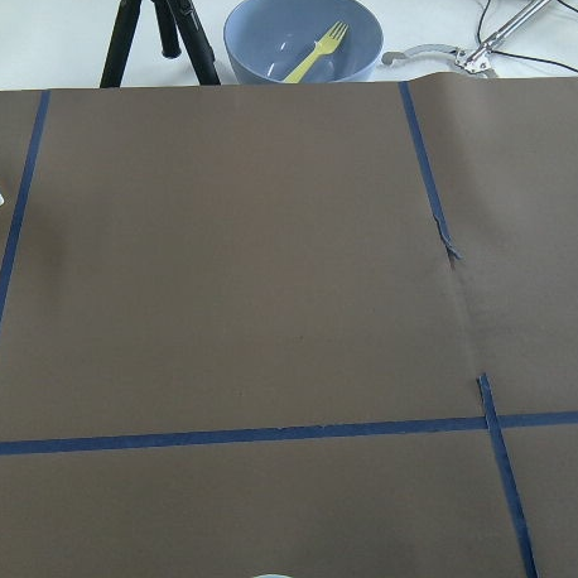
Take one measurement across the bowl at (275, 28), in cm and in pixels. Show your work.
Actual span ≈ 19.5 cm
Edge pixels: (224, 34), (381, 34)
Apparent span = 381 - 224 = 157 px
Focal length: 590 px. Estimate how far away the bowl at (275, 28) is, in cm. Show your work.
Distance = focal length * actual span / apparent span = 590 * 19.5 / 157 = 73.3 cm
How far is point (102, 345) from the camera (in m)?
0.49
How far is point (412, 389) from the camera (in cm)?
47.1
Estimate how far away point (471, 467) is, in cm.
43.9
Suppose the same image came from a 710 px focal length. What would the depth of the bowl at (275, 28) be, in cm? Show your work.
Distance = focal length * actual span / apparent span = 710 * 19.5 / 157 = 88.2 cm
